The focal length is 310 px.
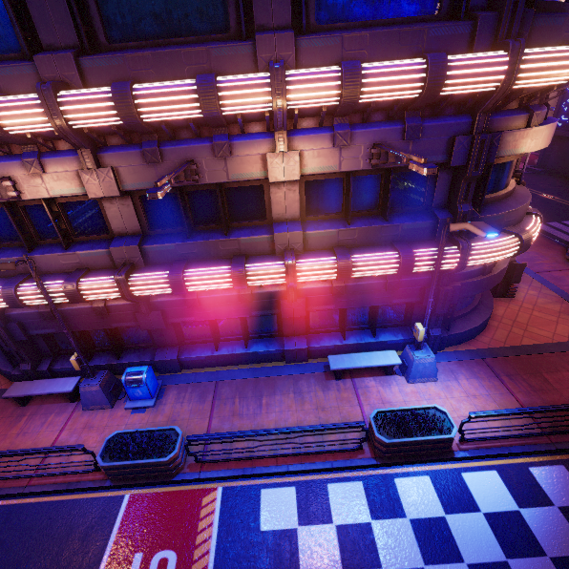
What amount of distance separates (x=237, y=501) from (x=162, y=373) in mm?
5669

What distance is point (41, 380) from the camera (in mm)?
11105

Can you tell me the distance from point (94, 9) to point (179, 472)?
11.9 m

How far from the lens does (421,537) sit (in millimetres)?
7287

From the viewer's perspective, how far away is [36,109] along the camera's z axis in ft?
21.7

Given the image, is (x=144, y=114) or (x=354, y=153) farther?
(x=354, y=153)

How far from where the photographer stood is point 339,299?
1072cm

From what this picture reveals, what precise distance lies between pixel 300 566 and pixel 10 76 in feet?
43.0

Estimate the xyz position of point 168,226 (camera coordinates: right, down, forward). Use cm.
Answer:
(-375, -186, 978)

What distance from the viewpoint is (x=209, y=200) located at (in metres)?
9.41

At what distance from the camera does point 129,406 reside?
1063 centimetres

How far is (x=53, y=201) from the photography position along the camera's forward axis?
8.94m

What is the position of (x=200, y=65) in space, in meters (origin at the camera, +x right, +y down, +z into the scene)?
(-1.98, -5.12, 7.08)

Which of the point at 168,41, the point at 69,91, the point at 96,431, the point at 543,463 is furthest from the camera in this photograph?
the point at 96,431

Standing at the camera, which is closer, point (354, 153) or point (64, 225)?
point (354, 153)

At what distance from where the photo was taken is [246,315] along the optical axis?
10.9 metres

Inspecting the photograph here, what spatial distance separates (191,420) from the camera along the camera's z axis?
10.1 metres

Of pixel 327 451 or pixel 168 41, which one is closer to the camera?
pixel 168 41

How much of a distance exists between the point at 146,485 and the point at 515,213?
45.3 ft

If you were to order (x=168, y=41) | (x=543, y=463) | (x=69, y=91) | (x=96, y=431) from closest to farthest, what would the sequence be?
(x=69, y=91) → (x=168, y=41) → (x=543, y=463) → (x=96, y=431)

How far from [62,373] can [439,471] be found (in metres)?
13.5

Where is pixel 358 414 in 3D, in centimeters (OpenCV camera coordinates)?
(238, 420, 992)

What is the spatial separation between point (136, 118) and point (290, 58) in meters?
3.79
